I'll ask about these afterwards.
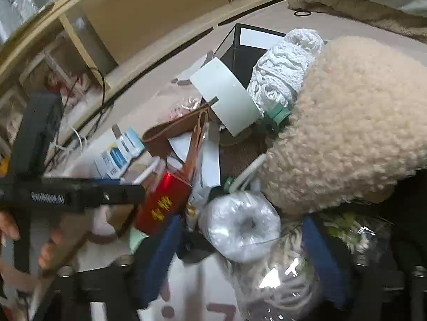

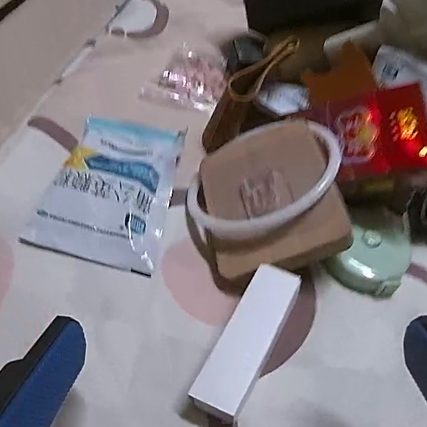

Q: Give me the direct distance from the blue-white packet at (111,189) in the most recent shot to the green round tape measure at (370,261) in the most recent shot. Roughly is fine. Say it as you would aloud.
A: Five inches.
